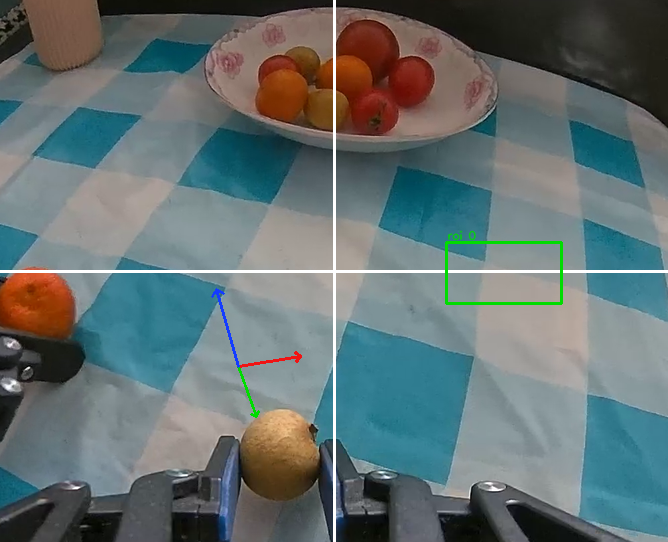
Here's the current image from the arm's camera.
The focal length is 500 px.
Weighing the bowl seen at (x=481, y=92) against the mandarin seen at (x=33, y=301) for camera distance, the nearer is the mandarin.
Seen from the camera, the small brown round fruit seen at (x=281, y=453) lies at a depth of 125 millimeters.
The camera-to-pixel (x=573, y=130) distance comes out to 322 millimeters.
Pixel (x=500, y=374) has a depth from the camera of 198 millimeters.
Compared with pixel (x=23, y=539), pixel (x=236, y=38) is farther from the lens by 250 millimeters.
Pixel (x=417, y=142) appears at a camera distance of 243 millimeters.
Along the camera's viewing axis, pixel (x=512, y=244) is 246 millimeters out.
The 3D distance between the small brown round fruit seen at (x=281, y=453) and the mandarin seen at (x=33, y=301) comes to 116 millimeters.
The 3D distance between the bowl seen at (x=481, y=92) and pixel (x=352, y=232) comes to 137 millimeters.
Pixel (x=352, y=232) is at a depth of 243 millimeters.
